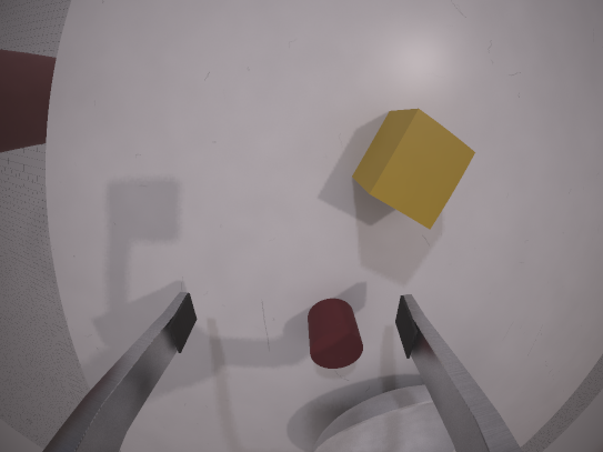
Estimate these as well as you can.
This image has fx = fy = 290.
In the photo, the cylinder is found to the right of the gripper.
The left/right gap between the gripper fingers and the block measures 0.048m to the right.
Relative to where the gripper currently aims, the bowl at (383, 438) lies 0.082m to the right and 0.192m down.
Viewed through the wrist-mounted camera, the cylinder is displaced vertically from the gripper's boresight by 0.013m down.
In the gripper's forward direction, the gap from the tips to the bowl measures 0.016m.
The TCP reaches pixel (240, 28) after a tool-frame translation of 0.026m to the left, 0.133m up and 0.034m forward.
